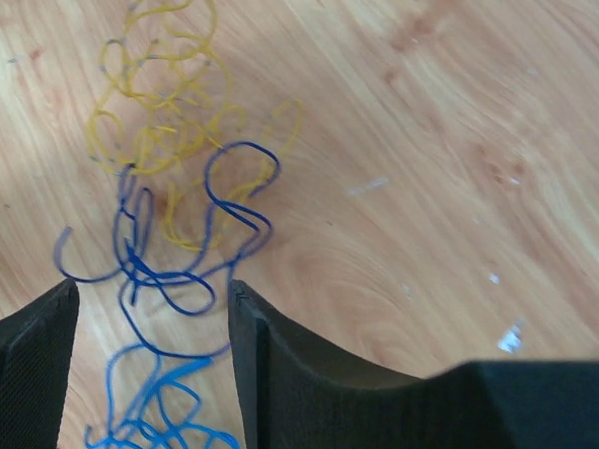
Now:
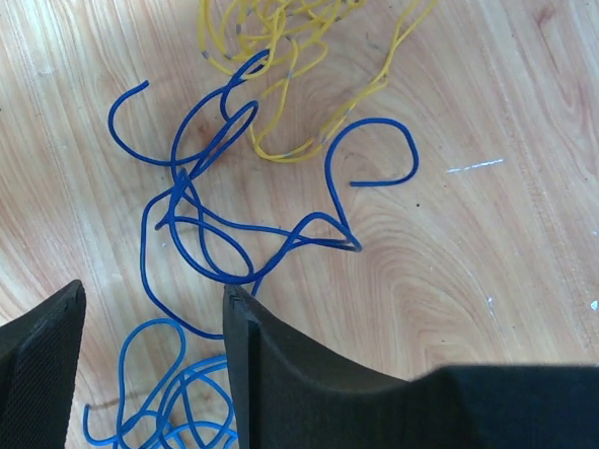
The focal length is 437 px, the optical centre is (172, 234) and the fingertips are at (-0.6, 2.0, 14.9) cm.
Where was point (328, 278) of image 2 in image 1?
[271, 292]
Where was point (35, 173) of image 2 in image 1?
[36, 247]
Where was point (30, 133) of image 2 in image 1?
[30, 218]
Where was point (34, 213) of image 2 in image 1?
[36, 275]
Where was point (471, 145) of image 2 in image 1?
[360, 172]
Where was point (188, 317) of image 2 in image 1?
[160, 341]
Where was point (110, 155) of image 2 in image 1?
[90, 225]
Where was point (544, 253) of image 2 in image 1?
[439, 243]
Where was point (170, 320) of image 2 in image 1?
[146, 344]
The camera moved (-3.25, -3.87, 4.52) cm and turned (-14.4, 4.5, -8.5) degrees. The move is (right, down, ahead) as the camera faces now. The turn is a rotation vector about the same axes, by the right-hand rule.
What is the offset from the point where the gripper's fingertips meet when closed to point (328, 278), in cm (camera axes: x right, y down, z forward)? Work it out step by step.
Same point in image 1: (271, 292)
Lens distortion: small
Without the rotation = (271, 292) rotated by (14.4, -4.5, 8.5) degrees = (234, 193)
Shift in x = 234 - 328 = -94 px
Pixels from centre = 234 - 172 = 62 px
Depth = (focal length × move right - pixels from centre × move ahead) / shift = (437 × (-3.25) - 62 × 4.52) / (-94) = (-1420.25 - 280.24) / (-94) = -1700.49 / (-94) = 18.1 cm
Right of the camera = (x - centre x) × depth / focal length = (328 - 172) × 18.1 / 437 = 6.5 cm
Down from the camera = (y - centre y) × depth / focal length = (278 - 234) × 18.1 / 437 = 1.8 cm
From the fingertips = (right, down, depth) - fingertips = (6.5, 1.8, 18.1) - (-0.6, 2.0, 14.9) = (7.1, -0.2, 3.2) cm
Between the fingers? no
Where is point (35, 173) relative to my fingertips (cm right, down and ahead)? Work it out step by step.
Same point in image 1: (36, 247)
Lens distortion: small
Without the rotation = (36, 247) rotated by (14.4, -4.5, 8.5) degrees = (0, 110)
Shift in y = 110 - 173 = -63 px
Pixels from centre = 110 - 234 = -124 px
Depth = (focal length × move down - pixels from centre × move ahead) / shift = (437 × (-3.87) - (-124) × 4.52) / (-63) = (-1691.19 - (-560.48)) / (-63) = -1130.71 / (-63) = 17.9 cm
Right of the camera = (x - centre x) × depth / focal length = (35 - 172) × 17.9 / 437 = -5.6 cm
Down from the camera = (y - centre y) × depth / focal length = (173 - 234) × 17.9 / 437 = -2.5 cm
From the fingertips = (right, down, depth) - fingertips = (-5.6, -2.5, 17.9) - (-0.6, 2.0, 14.9) = (-5.0, -4.5, 3.0) cm
Between the fingers? no
